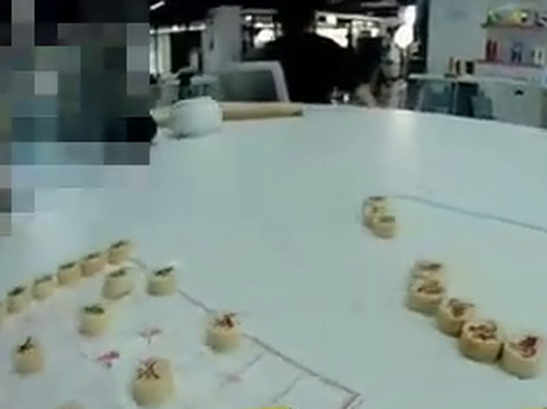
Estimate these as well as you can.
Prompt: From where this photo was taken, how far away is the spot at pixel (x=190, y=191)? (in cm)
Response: 55.0 centimeters, roughly.

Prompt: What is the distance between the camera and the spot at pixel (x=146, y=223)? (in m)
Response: Close to 0.456 meters.

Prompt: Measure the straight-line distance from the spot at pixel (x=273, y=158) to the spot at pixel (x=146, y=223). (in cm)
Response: approx 27.7 centimeters

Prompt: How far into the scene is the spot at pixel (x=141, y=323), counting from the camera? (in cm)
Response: Looks like 27.4 centimeters.

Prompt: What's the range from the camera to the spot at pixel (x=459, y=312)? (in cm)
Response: It's about 22.2 centimeters away.

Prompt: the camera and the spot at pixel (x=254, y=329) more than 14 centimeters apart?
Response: yes

